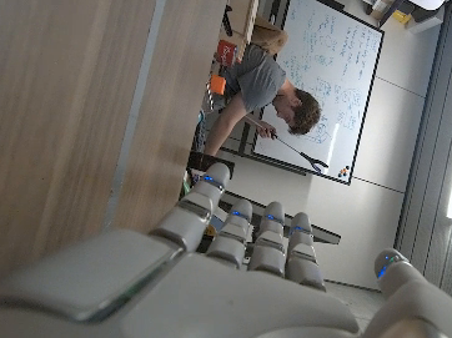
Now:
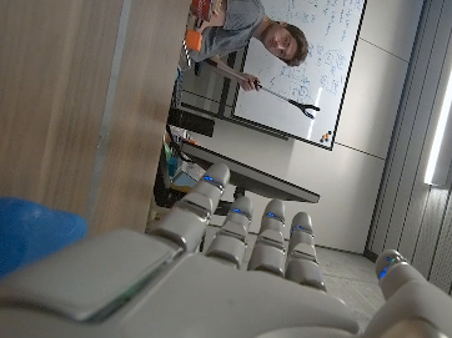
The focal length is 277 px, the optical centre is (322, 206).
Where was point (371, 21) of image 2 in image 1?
[387, 61]
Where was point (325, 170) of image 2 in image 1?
[343, 205]
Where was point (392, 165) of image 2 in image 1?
[412, 198]
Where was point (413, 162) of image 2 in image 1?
[434, 196]
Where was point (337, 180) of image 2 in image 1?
[356, 215]
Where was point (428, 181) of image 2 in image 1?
[451, 215]
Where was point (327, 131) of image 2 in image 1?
[345, 166]
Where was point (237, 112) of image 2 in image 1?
[257, 150]
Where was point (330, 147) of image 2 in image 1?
[348, 182]
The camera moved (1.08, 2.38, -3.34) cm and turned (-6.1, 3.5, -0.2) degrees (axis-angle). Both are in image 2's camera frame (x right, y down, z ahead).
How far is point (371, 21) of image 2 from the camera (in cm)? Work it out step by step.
In image 1: (387, 61)
Lens distortion: small, but non-square pixels can throw off triangulation
Estimated depth ≈ 248.1 cm
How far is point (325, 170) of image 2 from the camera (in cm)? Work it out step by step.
In image 1: (343, 205)
Lens distortion: small
With the camera's turn undone = (343, 205) rotated by (6.1, -3.5, 0.2) degrees = (326, 175)
Shift in y = 175 - 170 = 5 px, too small to triangulate
Estimated depth ≈ 250.0 cm
